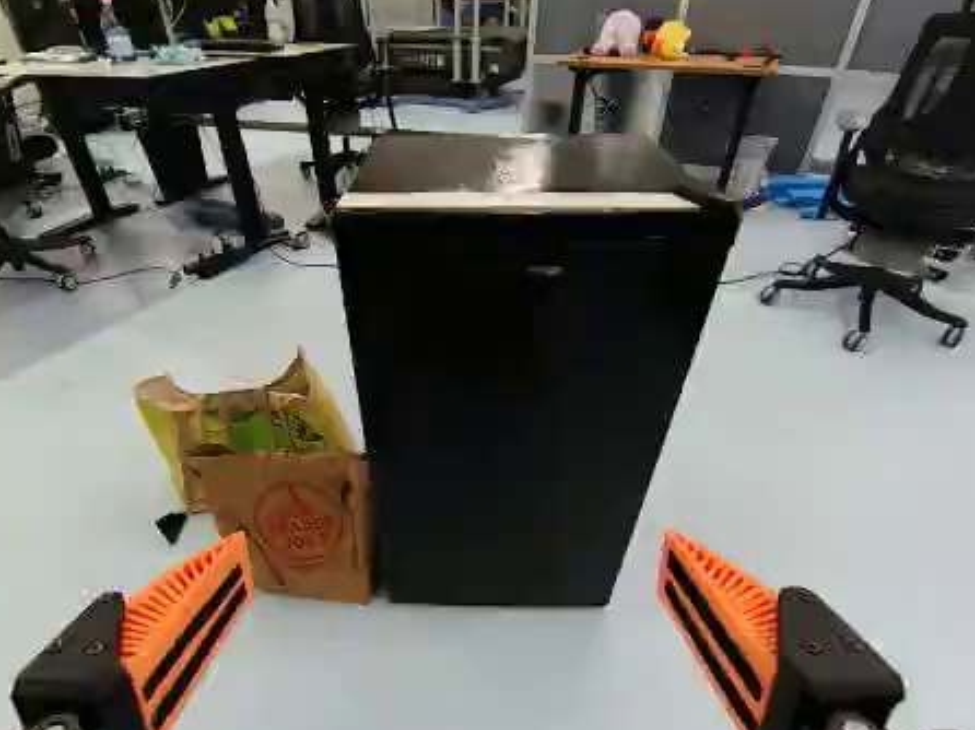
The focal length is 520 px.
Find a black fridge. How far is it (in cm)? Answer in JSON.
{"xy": [527, 278], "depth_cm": 60.8}
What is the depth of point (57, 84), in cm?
169.7
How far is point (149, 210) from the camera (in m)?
2.985
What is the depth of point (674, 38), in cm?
251.7
